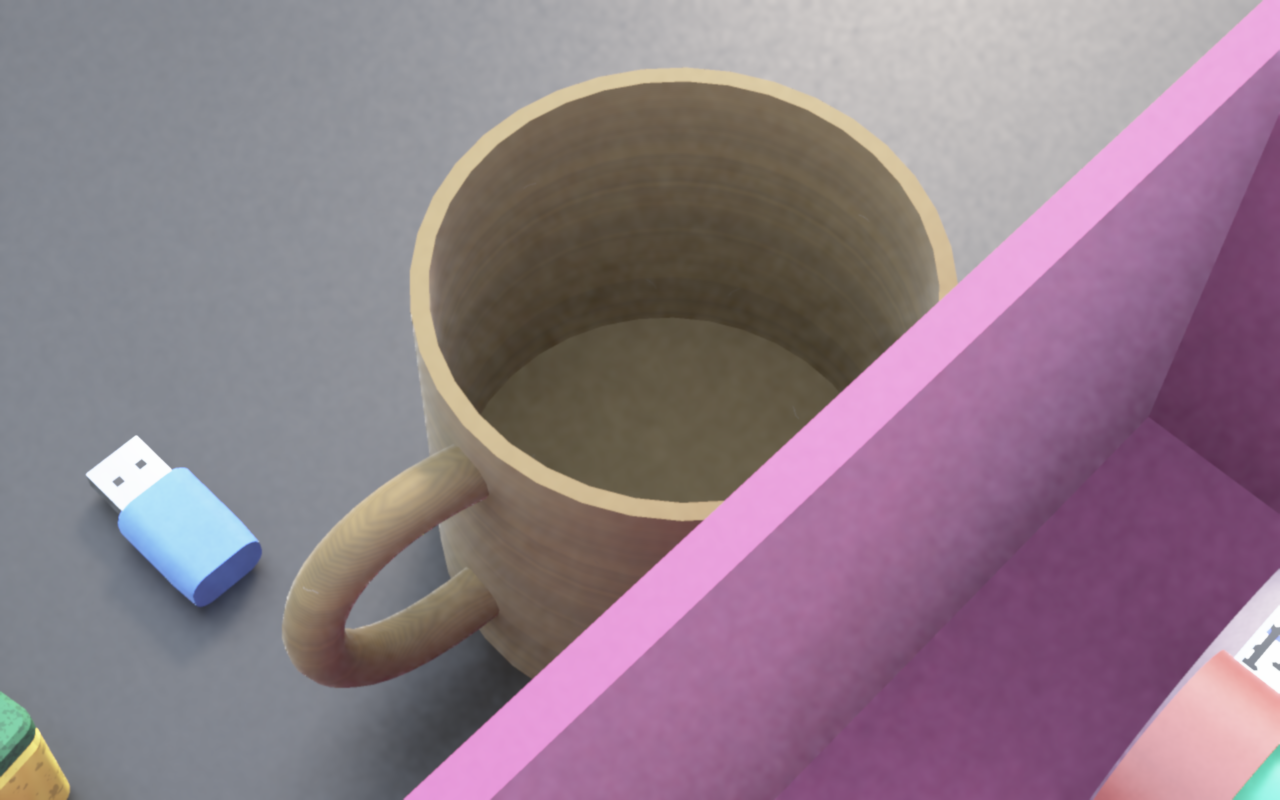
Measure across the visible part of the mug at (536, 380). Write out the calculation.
Actual size ≈ 12.3 cm
Endpoints: (283, 616), (831, 107)
Apparent size = √((831 − 283)² + (616 − 107)²) = 748 px
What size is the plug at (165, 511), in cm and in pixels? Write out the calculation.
Actual size ≈ 3.5 cm
Endpoints: (110, 455), (235, 582)
Apparent size = √((235 − 110)² + (582 − 455)²) = 178 px
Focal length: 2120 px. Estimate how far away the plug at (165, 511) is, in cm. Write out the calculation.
Distance from the camera = focal length × actual size / apparent size = 2120 × 3.5 / 178 = 41.7 cm
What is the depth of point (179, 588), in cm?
38.5
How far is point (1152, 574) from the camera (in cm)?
39.2
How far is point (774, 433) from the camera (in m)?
0.405
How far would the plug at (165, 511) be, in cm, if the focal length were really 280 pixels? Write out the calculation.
Distance from the camera = focal length × actual size / apparent size = 280 × 3.5 / 178 = 5.5 cm
